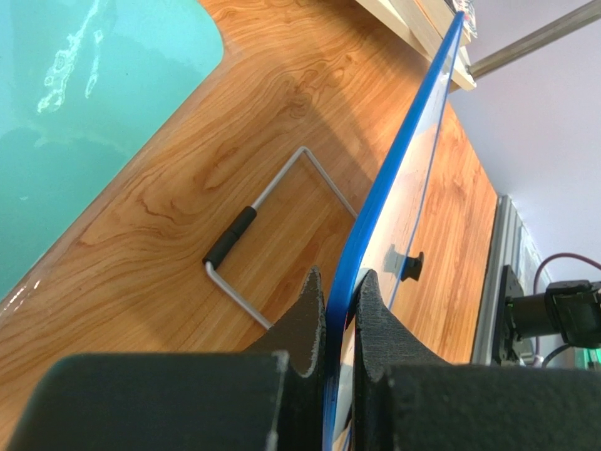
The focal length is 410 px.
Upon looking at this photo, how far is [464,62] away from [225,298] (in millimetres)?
518

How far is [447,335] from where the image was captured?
45.4 centimetres

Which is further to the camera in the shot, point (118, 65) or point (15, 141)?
point (118, 65)

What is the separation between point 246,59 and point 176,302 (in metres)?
0.208

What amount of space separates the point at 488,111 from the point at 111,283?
0.675 m

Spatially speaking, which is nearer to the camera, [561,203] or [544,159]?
[544,159]

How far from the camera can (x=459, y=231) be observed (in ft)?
1.855

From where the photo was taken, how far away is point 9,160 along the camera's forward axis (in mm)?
200

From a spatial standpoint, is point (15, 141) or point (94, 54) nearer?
point (15, 141)

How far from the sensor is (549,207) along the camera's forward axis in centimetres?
76.7

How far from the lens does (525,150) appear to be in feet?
2.318

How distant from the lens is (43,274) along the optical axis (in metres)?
0.197

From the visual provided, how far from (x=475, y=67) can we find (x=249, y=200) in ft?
1.569

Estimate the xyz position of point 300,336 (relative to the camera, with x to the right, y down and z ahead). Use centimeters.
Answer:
(0.0, 2.4, 8.8)

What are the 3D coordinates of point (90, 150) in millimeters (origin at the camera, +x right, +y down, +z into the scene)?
(-110, -40, 227)

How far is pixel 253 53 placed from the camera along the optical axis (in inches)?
13.68

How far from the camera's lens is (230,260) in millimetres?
271

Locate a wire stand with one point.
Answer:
[231, 235]
